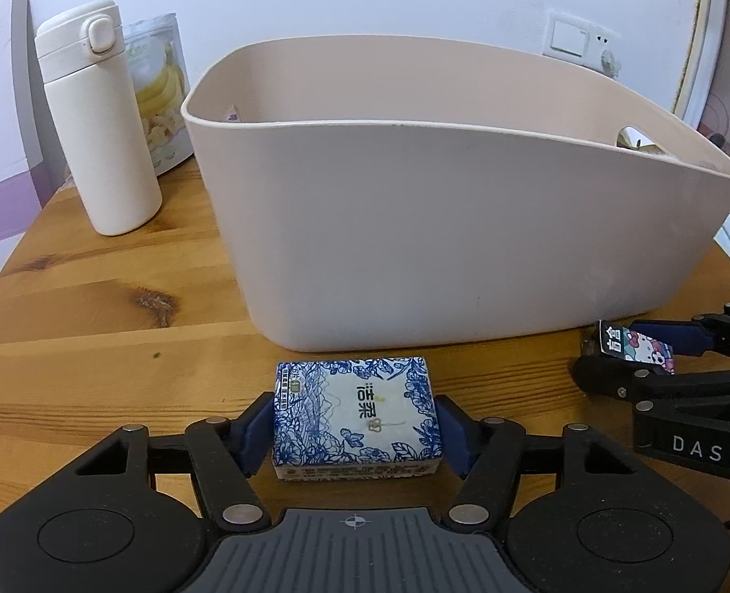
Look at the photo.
Q: Does the surface at (53,268) sit beyond the 40 cm mark from the camera?
A: No.
Q: distance from camera to the surface at (54,148) (cm)? Roughly is fine.
A: 43
Q: What's the length of the vector from the surface at (53,268) to the surface at (42,407) (cm)? Roughly is fine.
A: 13
Q: Let me know the depth of the surface at (42,407). (Unit: cm) Roughly is fine.
A: 15
Q: Which object lies further away from the lens, the surface at (403,53) or the surface at (196,195)?
A: surface at (196,195)
Q: The surface at (395,38) is how far from the camera (cm)? Roughly is fine.
A: 24
